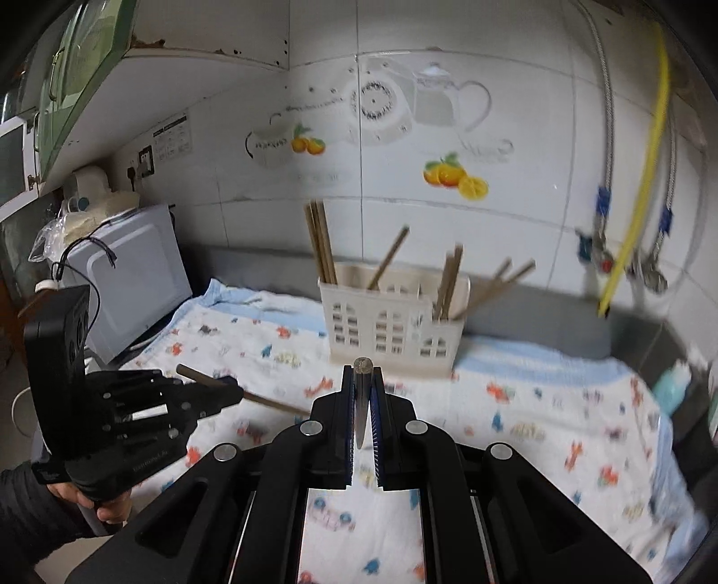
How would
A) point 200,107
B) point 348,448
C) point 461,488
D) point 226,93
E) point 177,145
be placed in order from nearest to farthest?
point 461,488 < point 348,448 < point 226,93 < point 200,107 < point 177,145

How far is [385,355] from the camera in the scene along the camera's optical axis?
38.8cm

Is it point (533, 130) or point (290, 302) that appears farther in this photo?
point (290, 302)

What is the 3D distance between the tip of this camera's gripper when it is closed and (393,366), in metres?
0.276

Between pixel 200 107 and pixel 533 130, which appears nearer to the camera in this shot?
pixel 533 130

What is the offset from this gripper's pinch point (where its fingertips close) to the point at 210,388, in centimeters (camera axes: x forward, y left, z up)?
(4.6, 11.0, -2.4)

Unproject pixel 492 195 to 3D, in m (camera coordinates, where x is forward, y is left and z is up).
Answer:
(0.355, -0.201, 0.164)

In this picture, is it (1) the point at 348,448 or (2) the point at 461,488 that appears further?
(1) the point at 348,448

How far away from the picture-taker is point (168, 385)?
16.8 cm

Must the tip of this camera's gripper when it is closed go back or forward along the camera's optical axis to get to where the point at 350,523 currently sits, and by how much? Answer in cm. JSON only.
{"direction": "forward", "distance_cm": 9.4}

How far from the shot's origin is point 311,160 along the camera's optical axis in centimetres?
42.0

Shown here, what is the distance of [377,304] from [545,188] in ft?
1.013

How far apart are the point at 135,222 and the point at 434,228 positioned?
58.4cm

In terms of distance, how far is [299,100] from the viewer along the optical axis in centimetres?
36.3

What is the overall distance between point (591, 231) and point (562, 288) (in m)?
0.115

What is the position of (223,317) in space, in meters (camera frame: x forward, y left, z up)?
(0.542, 0.289, -0.025)

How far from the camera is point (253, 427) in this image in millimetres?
326

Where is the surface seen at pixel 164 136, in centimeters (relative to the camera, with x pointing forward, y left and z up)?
(47.2, 49.6, 43.1)

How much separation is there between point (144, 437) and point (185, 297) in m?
0.571

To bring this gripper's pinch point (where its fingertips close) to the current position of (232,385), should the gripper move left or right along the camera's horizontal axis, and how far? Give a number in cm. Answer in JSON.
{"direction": "left", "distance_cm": 9.9}

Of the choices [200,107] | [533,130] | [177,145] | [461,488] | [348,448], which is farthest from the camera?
[177,145]

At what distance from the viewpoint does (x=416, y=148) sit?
1.174 feet

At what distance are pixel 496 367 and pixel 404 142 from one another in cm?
38.2

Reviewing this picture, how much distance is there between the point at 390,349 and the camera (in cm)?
37.9

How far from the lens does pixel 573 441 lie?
0.263 m

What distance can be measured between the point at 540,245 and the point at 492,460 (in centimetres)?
41.6

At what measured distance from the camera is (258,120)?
402mm
